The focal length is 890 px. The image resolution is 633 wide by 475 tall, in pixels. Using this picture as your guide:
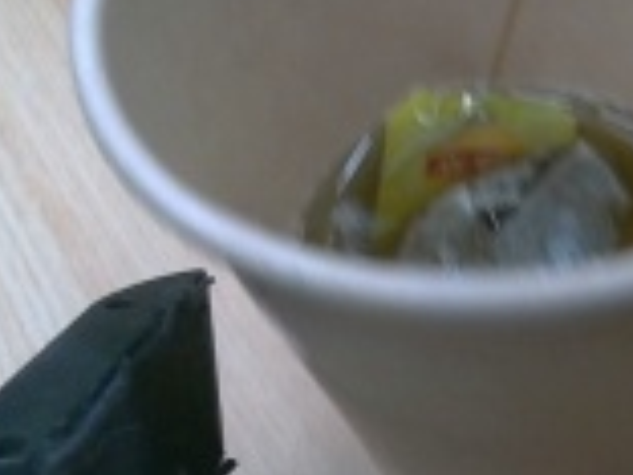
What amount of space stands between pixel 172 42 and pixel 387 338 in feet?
0.147

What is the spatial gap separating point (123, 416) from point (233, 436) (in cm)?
7.0

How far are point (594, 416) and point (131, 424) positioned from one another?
0.133 feet

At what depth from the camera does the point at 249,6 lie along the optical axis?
104 mm

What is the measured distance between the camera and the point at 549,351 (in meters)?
0.063

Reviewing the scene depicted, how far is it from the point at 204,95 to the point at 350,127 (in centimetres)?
2.1

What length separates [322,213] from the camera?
102 millimetres

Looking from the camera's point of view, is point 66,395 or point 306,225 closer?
point 66,395

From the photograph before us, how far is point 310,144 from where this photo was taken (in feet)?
0.365

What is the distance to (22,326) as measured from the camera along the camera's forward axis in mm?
166

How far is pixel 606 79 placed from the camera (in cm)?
11.9

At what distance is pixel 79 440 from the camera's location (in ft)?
0.224

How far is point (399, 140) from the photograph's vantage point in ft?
0.370

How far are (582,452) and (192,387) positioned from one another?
4.0cm

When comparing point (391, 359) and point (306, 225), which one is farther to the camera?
point (306, 225)

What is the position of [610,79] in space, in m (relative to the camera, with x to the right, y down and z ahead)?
(0.041, -0.022, 0.119)

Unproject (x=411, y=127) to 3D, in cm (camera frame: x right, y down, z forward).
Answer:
(1.3, -1.4, 11.4)

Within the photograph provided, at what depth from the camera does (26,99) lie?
0.664 ft

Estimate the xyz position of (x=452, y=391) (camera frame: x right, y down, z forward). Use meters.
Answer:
(0.011, 0.013, 0.072)
